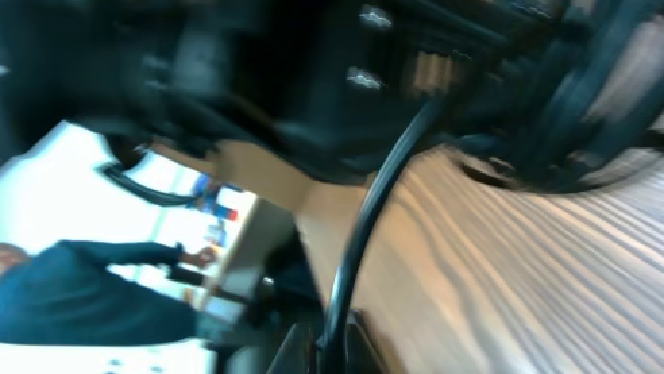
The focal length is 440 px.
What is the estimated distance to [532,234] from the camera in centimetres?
32.3

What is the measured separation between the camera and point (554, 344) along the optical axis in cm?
27.4

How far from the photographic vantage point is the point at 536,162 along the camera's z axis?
0.13 m

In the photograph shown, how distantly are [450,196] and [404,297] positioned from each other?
0.11 meters

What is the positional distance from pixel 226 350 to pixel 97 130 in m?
0.20

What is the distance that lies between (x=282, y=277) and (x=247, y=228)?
1.376 feet

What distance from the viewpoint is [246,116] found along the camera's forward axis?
12.9cm

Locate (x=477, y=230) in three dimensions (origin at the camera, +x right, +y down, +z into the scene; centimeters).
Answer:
(12.6, 3.7, 38.0)

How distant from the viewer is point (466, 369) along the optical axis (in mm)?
331

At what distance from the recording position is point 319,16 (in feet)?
0.44

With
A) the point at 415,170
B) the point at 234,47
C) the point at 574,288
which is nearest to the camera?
the point at 234,47

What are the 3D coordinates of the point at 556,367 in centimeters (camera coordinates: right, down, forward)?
(13.7, 11.1, 26.7)

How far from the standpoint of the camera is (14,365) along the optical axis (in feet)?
0.94

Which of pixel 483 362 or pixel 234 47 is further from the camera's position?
pixel 483 362

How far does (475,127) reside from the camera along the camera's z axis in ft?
0.44

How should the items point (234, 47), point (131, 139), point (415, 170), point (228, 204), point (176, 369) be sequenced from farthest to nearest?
1. point (228, 204)
2. point (415, 170)
3. point (176, 369)
4. point (131, 139)
5. point (234, 47)

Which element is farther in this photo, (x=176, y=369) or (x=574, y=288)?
(x=176, y=369)

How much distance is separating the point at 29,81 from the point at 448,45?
0.17m

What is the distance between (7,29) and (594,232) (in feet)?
1.07

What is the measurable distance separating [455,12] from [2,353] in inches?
13.81

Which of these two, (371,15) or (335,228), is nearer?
(371,15)

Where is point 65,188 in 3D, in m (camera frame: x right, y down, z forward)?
(-1.358, 0.007, 2.212)

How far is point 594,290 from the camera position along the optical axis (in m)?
0.26
